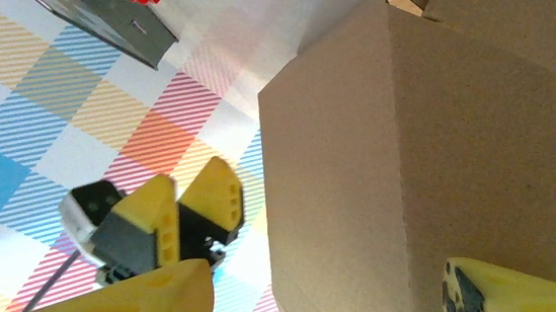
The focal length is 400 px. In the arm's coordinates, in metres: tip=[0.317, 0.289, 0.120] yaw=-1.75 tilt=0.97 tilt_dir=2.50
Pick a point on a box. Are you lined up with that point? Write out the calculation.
Box: pixel (415, 140)
Going straight down, the gripper lands at: (409, 139)
Gap right in the image ≈ 0.001 m
Gap up in the image ≈ 0.003 m
Image right, in the arm's axes = (cos(yaw), sin(yaw)) = (cos(-1.75), sin(-1.75)) = (-0.178, -0.984)
Image up, in the arm's axes = (-sin(yaw), cos(yaw)) = (0.984, -0.178)
Move = gap right × image right + gap up × image up = 0.001 × (-0.178, -0.984) + 0.003 × (0.984, -0.178) = (0.003, -0.002) m
Goal = tip + move = (0.317, 0.289) + (0.003, -0.002) = (0.320, 0.287) m
Length of the move = √(0.003² + (-0.002)²) = 0.004 m
Lined up (within 0.02 m)? 0.004 < 0.02, so yes
